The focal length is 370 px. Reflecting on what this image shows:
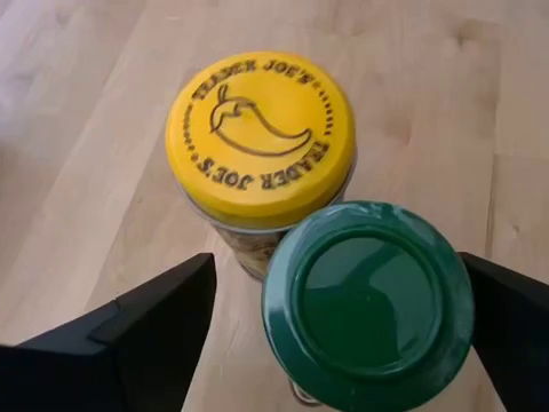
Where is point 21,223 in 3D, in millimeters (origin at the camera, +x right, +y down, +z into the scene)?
(-136, 10, 205)

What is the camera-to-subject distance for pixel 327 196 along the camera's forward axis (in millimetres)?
88

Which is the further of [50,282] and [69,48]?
[69,48]

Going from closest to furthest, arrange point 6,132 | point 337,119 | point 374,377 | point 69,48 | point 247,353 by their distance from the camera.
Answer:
1. point 374,377
2. point 337,119
3. point 247,353
4. point 6,132
5. point 69,48

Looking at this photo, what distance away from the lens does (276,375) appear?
16.8 cm

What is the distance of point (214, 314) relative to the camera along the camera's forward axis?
0.180 meters

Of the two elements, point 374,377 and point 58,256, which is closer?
point 374,377

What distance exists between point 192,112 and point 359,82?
15.7 cm

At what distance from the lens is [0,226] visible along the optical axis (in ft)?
0.675

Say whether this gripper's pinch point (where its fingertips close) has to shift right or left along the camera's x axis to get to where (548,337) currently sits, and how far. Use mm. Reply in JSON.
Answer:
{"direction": "right", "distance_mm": 35}

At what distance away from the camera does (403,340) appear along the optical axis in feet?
0.235

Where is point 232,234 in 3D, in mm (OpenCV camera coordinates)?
(-10, 7, 95)

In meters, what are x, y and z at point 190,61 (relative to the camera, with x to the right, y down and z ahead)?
(-0.053, -0.091, 0.238)

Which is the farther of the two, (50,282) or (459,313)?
(50,282)

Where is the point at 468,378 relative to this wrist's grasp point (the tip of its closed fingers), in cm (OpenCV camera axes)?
(7.1, 5.8, 5.2)

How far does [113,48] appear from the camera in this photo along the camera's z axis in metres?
0.246

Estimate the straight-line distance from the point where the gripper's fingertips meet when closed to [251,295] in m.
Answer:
0.082

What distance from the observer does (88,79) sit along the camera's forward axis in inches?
9.38

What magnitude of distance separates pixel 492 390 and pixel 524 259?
66mm

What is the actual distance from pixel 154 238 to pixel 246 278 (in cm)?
5.3

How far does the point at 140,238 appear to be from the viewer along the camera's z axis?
197 millimetres

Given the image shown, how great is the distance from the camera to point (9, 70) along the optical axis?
245 mm

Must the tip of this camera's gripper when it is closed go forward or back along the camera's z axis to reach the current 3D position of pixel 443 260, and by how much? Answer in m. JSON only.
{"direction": "back", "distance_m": 0.032}

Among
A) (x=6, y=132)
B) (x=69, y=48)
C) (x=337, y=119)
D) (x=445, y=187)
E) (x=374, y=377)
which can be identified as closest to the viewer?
(x=374, y=377)

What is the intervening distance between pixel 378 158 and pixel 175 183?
0.370 ft

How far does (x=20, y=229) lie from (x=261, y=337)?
14.2cm

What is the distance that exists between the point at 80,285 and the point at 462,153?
0.702 feet
